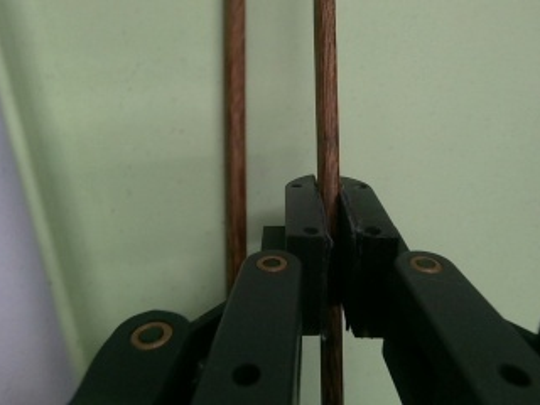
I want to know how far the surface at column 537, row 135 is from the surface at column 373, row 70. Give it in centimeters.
Just about 10.7 cm.
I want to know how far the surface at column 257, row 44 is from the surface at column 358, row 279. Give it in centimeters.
Just about 8.3 cm.
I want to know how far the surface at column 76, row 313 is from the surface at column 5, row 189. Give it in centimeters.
Just about 3.5 cm.
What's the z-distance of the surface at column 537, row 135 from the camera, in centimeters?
I'd say 18.0 cm.
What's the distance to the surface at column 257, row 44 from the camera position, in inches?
It's roughly 4.7 in from the lens.
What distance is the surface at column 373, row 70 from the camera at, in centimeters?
Close to 13.9 cm.
